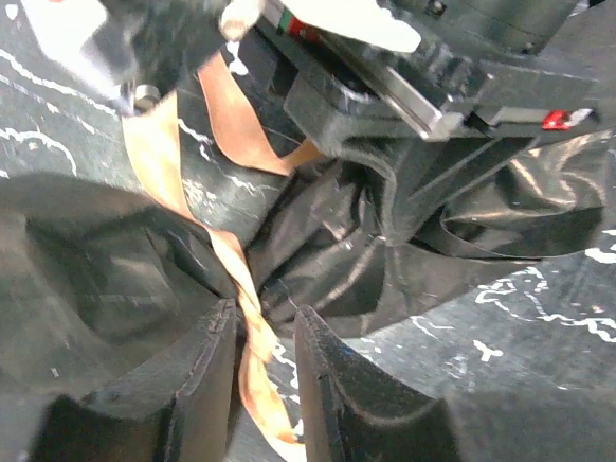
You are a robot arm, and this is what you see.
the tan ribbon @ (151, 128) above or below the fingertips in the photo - above
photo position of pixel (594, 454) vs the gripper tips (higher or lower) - lower
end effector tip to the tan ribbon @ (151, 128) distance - 4 inches
